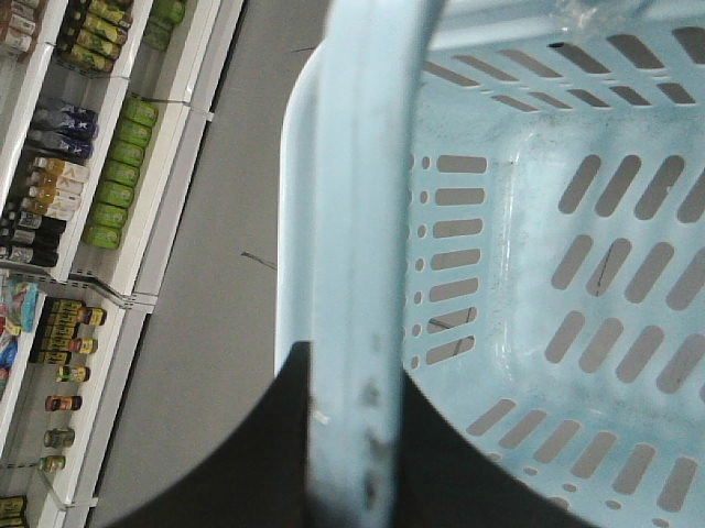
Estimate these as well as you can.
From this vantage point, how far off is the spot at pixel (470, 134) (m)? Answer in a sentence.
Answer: The spot at pixel (470, 134) appears at a camera distance of 0.282 metres.
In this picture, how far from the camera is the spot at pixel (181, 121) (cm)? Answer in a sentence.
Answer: Measured from the camera, the spot at pixel (181, 121) is 238.4 centimetres away.
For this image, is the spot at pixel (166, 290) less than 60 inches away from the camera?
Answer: No.
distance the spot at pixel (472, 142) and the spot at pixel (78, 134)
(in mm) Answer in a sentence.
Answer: The spot at pixel (472, 142) and the spot at pixel (78, 134) are 2301 millimetres apart.
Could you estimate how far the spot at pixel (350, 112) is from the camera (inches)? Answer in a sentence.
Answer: Measured from the camera, the spot at pixel (350, 112) is 3.3 inches away.
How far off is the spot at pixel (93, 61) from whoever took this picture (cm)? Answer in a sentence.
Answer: From the lens, the spot at pixel (93, 61) is about 225.9 centimetres away.
